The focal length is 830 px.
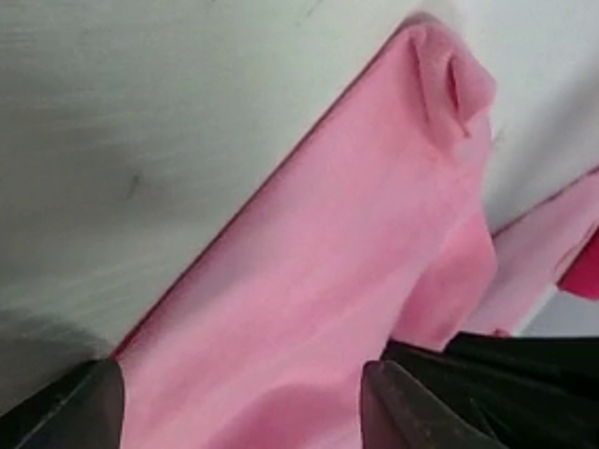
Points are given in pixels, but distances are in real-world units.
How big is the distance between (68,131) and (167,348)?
0.234 ft

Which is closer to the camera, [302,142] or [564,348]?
[302,142]

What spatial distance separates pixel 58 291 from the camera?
11.4 centimetres

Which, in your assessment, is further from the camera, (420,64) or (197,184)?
(420,64)

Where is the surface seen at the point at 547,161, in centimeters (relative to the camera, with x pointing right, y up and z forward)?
(9.9, 2.5, 33.7)

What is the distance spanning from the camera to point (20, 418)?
106 millimetres

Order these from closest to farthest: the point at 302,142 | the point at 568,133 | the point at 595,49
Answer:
the point at 302,142 → the point at 595,49 → the point at 568,133

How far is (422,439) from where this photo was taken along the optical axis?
0.10 meters

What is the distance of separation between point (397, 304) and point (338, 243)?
62 mm

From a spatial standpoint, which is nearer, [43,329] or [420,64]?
[43,329]

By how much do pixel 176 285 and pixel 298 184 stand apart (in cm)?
2.9

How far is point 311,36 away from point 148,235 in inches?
1.48

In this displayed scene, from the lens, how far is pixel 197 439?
19.5 centimetres

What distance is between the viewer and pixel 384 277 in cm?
22.1

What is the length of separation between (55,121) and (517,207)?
29.6 cm

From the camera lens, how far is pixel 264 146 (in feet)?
0.44

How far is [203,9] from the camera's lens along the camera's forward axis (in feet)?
0.32

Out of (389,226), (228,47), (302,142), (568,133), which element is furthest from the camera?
(568,133)

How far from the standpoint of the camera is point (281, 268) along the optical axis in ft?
0.56

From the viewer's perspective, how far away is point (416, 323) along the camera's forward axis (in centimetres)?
27.5

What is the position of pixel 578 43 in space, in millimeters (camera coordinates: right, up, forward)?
(80, 52, 243)

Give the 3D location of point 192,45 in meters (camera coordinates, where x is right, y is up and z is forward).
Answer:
(-0.013, 0.022, 0.101)

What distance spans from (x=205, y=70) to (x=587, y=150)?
1.049ft
